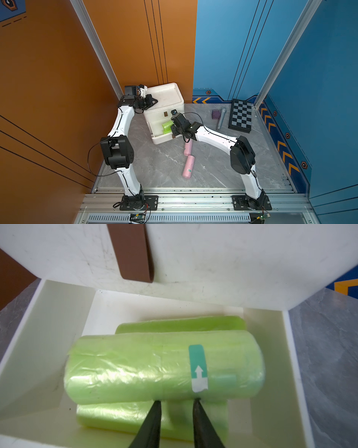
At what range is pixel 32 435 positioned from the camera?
94 millimetres

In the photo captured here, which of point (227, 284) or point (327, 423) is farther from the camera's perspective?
point (327, 423)

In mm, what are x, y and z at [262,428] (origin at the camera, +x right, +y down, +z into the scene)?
(85, 87, 133)

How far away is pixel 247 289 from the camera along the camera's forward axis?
0.095 meters

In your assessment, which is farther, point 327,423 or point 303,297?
point 327,423

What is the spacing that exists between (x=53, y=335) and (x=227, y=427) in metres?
0.195

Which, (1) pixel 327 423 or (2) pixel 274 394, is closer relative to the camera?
(2) pixel 274 394

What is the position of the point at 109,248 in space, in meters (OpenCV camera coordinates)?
(-0.045, -0.053, 0.081)

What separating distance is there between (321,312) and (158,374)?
1.293 ft

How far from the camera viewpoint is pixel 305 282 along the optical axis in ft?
0.275

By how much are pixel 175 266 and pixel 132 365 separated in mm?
69

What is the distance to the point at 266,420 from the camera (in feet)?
0.421

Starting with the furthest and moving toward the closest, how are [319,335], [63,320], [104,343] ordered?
[319,335] > [63,320] > [104,343]

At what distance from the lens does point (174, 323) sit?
0.132 meters

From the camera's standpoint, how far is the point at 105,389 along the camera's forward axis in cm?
8.7

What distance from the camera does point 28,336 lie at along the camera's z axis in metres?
0.119

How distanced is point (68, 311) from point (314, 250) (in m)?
0.228

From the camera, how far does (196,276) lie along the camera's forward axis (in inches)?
3.56

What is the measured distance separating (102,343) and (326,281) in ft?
0.511

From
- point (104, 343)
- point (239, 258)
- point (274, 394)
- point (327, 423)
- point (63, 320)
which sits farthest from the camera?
point (327, 423)

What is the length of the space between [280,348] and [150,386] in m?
0.114

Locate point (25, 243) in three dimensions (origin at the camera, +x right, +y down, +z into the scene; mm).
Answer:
(-111, -62, 89)

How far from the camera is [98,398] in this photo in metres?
0.090
